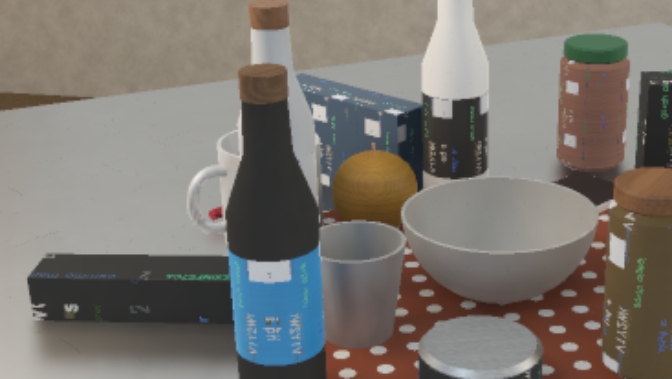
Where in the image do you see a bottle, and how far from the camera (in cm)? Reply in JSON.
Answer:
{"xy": [275, 259], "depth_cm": 75.7}

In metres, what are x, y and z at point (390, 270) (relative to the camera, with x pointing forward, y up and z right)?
(0.860, -0.058, 0.039)

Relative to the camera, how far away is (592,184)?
1.144m

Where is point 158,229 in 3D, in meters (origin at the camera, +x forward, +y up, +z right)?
(1.105, -0.037, -0.162)

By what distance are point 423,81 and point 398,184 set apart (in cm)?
9.9

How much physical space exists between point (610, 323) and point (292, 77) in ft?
0.996

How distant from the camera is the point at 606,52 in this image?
3.769 ft

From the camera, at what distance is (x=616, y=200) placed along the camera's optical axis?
79.1 centimetres

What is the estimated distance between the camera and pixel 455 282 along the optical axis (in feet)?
2.991

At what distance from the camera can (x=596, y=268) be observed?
3.253ft

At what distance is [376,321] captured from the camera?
874mm

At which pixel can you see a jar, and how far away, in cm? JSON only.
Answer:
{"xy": [650, 273], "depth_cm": 78.3}

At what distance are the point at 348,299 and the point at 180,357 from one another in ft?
0.436

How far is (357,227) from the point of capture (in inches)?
35.89

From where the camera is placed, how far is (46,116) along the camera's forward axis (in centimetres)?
143.2

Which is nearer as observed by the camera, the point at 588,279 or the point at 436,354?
the point at 436,354

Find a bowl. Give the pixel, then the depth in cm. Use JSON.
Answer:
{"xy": [498, 226], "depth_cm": 101.8}

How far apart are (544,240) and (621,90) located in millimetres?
244
